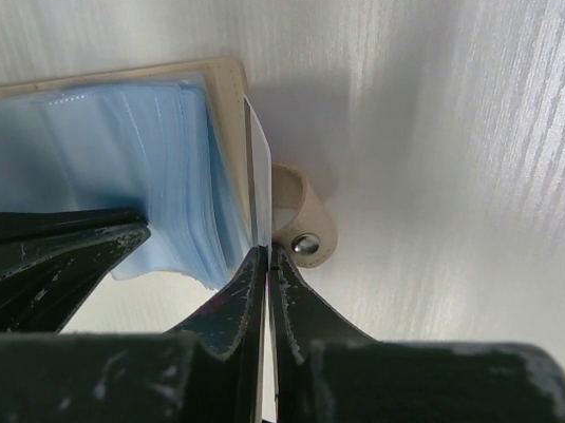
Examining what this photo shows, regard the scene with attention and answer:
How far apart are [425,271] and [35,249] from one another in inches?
5.90

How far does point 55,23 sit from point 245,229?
0.385ft

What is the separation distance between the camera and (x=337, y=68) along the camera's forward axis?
134 mm

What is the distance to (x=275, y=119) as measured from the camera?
0.152 meters

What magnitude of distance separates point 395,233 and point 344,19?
0.079 metres

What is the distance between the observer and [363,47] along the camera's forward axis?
0.421ft

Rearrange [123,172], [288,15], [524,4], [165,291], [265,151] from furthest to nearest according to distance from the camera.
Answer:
1. [165,291]
2. [123,172]
3. [265,151]
4. [288,15]
5. [524,4]

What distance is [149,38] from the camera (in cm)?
15.5

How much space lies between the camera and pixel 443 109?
129 millimetres

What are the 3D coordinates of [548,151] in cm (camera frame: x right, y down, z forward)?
(8.1, -1.8, 12.4)

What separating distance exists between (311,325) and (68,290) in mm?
146

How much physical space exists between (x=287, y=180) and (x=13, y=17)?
14.1cm

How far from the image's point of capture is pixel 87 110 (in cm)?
17.8

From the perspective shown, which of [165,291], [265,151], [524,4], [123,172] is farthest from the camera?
[165,291]

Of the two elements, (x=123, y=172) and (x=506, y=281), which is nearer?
(x=506, y=281)

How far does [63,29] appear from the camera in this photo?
0.168 meters

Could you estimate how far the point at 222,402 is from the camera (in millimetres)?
43

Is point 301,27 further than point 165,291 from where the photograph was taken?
No

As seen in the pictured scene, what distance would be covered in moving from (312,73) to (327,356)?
0.121m

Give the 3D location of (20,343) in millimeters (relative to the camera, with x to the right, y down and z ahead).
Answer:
(-21, 11, 33)

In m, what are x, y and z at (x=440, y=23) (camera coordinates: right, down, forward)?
(0.046, -0.054, 0.117)

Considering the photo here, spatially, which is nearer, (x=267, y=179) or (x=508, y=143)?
(x=508, y=143)

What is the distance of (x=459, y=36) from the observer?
0.117 metres
